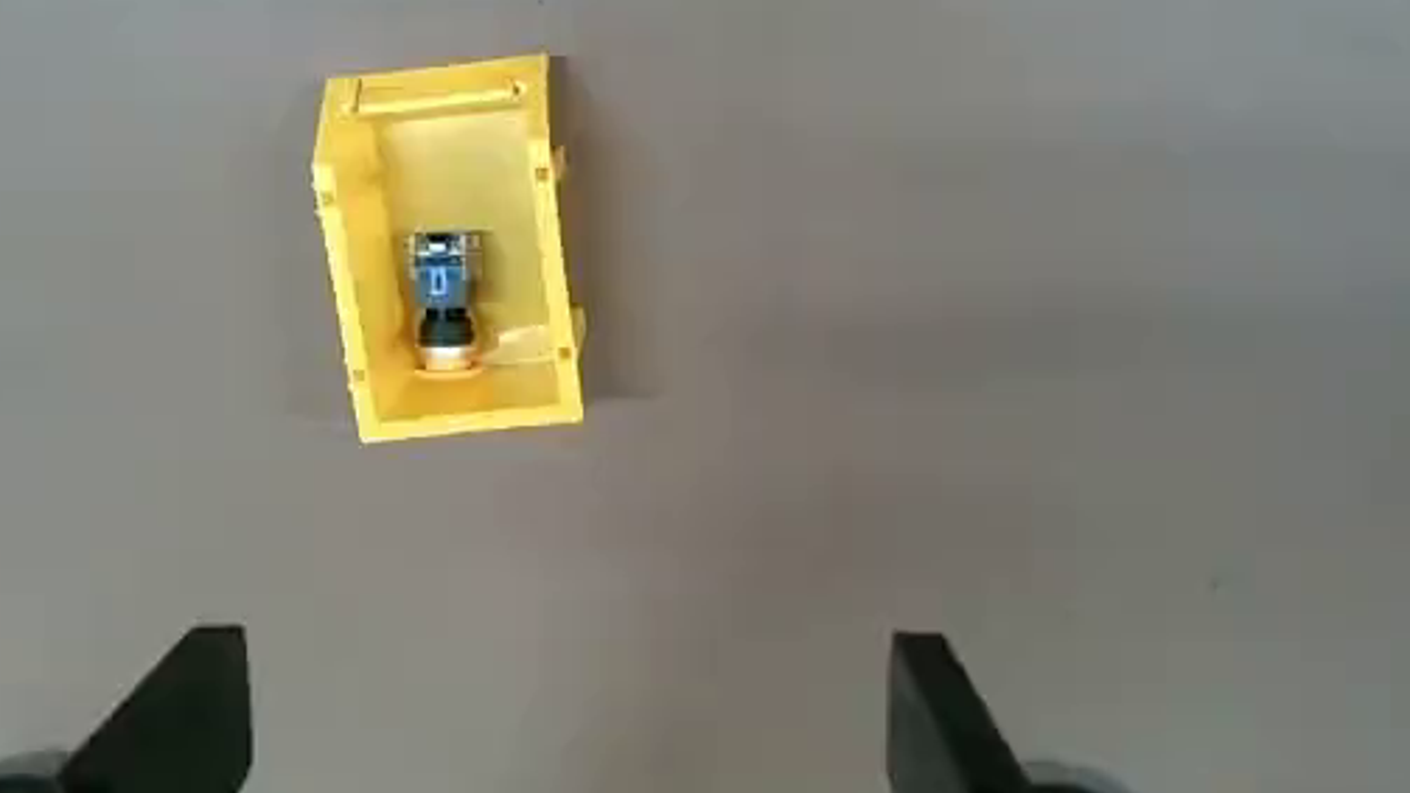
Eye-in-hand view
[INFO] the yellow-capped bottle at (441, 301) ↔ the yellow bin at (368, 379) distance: 2.3 inches
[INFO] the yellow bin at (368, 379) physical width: 4.4 inches
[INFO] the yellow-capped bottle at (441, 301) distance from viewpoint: 22.1 inches
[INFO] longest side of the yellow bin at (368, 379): 7.3 inches
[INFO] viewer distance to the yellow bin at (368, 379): 20.7 inches
